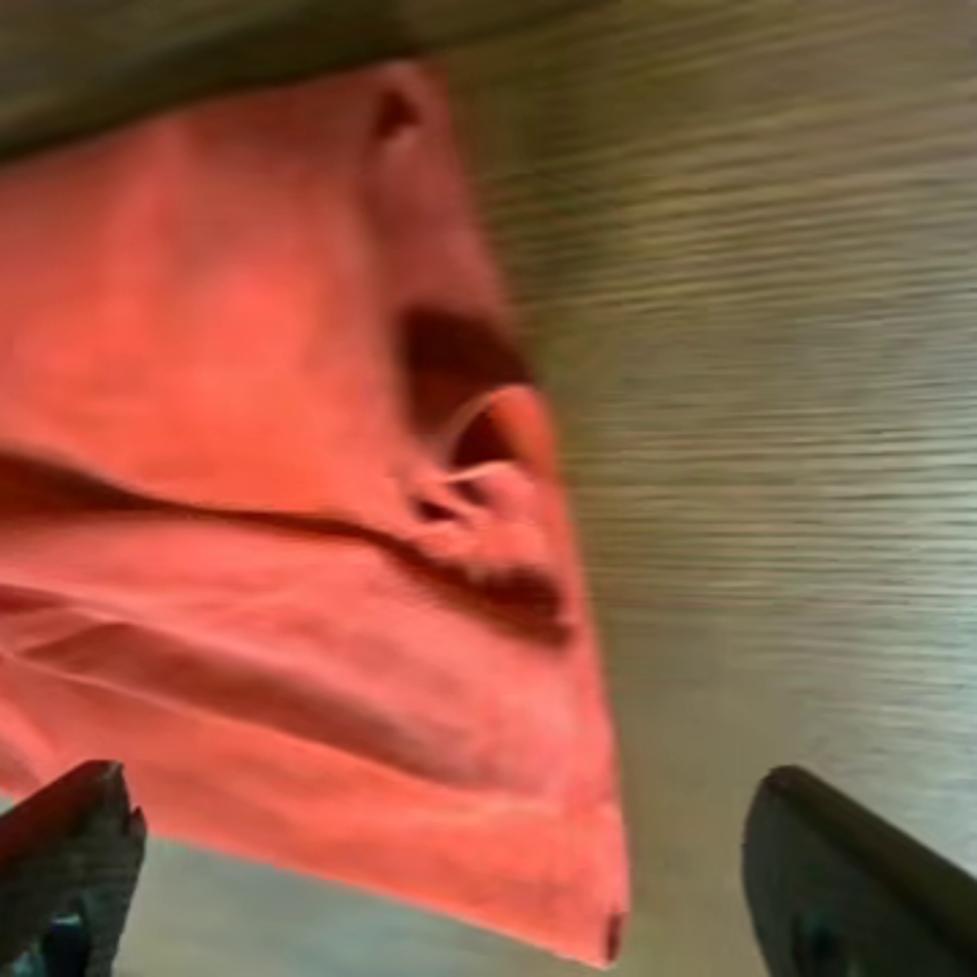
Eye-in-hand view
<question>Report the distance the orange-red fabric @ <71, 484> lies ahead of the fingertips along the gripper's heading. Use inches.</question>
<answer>4 in</answer>
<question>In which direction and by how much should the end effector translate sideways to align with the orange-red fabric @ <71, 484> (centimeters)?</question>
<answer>8 cm to the left</answer>
